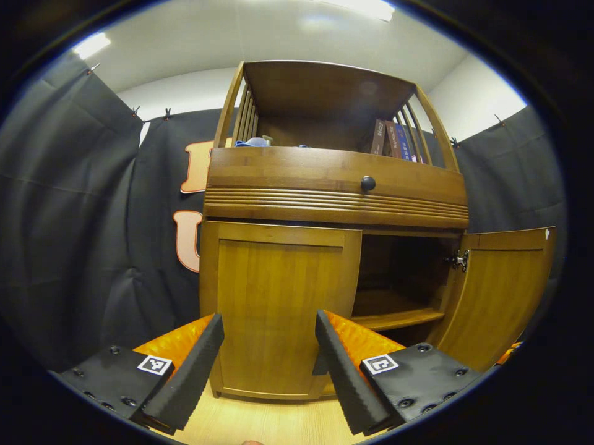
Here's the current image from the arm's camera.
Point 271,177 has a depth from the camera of thirty-one centimetres.
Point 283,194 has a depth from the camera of thirty centimetres.
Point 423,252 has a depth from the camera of forty-seven centimetres.
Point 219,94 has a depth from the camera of ninety-three centimetres.
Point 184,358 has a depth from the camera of seven centimetres.
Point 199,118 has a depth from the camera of eighty-four centimetres.
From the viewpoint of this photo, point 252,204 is thirty centimetres away.
